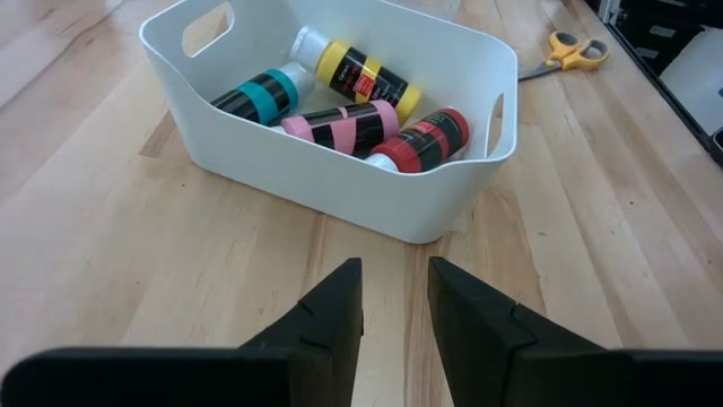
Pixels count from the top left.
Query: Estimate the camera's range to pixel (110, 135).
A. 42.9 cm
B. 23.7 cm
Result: B.
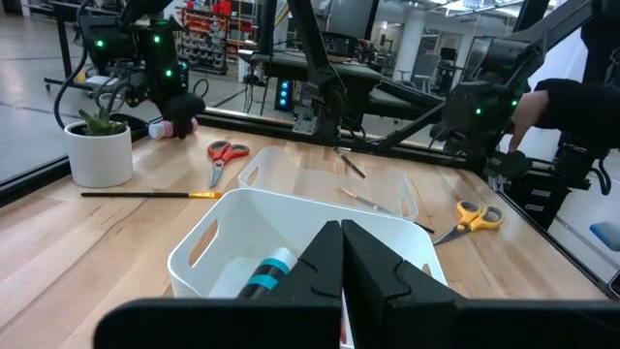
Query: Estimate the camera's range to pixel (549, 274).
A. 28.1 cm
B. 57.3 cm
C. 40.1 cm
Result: C.
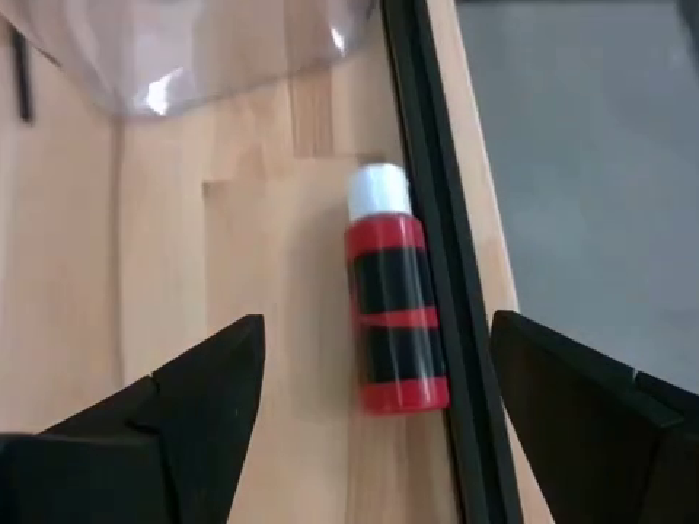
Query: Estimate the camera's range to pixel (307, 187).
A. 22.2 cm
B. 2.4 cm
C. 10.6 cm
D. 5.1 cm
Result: A.
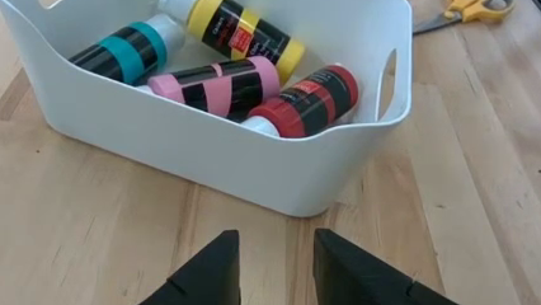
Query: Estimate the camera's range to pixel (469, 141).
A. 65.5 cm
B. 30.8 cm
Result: B.
